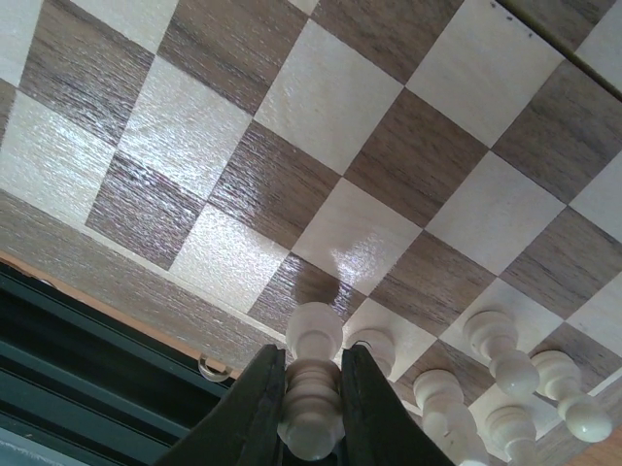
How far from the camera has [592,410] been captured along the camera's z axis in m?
0.114

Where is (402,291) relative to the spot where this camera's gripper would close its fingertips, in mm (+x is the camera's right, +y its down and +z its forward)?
(29, -14, 32)

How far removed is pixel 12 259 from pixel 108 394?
0.079 m

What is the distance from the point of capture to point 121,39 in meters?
0.101

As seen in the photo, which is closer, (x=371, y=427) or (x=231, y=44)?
(x=371, y=427)

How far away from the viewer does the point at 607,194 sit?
111 mm

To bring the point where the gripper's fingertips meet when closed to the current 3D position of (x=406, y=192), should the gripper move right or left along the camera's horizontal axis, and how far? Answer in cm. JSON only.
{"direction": "right", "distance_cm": 2.7}

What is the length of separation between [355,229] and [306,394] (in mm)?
55

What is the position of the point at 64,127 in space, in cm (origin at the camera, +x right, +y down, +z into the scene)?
(-7.3, -3.1, 11.1)

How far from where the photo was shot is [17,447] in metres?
0.200

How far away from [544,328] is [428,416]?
5.0cm

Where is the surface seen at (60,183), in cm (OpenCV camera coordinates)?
(-7.9, -1.6, 11.8)

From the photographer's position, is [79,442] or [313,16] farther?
[79,442]

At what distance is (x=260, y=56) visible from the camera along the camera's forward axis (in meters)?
0.101

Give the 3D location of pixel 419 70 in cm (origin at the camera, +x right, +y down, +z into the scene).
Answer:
(2.9, -4.3, 10.1)

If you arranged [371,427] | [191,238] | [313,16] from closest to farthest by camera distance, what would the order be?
[371,427]
[313,16]
[191,238]

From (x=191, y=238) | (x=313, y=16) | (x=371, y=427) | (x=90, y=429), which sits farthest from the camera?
(x=90, y=429)

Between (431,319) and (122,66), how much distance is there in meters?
0.123

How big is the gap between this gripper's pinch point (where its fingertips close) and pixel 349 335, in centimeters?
4.2

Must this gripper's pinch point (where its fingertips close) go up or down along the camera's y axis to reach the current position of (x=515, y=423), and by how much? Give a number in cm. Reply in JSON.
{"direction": "down", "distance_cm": 3.7}

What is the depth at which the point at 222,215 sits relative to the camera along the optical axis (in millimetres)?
120

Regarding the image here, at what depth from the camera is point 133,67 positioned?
4.09 inches

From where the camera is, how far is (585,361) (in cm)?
13.5

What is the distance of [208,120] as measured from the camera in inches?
4.28

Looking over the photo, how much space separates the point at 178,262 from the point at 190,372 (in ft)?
0.339

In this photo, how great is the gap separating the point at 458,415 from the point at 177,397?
145 mm

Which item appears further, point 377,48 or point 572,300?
point 572,300
